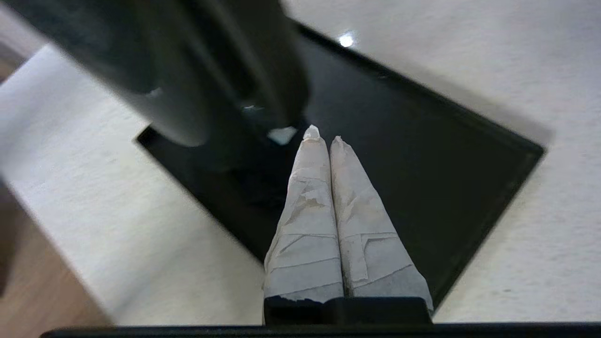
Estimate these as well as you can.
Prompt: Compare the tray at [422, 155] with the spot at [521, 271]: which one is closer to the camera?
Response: spot at [521, 271]

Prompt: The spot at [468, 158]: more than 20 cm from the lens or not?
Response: Yes.

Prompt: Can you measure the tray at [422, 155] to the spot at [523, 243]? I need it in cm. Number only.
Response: 11.0

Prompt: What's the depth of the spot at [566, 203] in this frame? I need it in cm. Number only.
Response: 24.7

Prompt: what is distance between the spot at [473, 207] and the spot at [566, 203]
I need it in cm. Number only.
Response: 7.0

